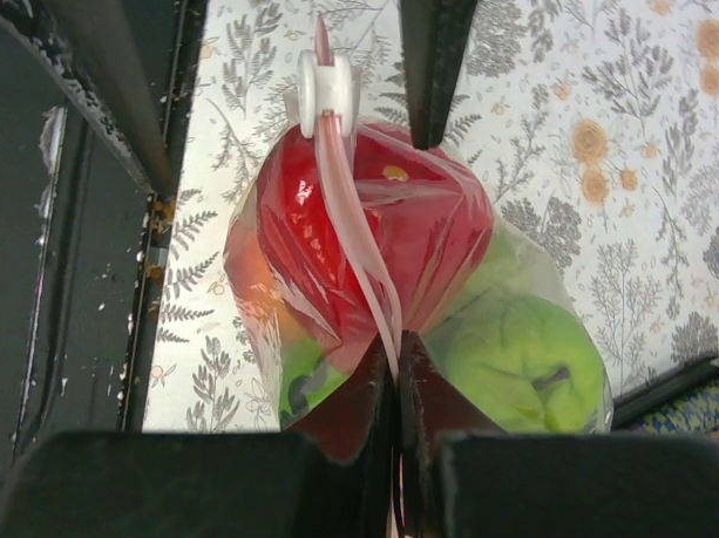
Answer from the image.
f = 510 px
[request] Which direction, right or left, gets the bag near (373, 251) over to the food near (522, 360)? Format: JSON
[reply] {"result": "right"}
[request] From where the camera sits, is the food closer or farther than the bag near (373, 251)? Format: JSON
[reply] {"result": "farther"}
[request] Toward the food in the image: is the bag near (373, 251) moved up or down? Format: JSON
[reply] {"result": "down"}
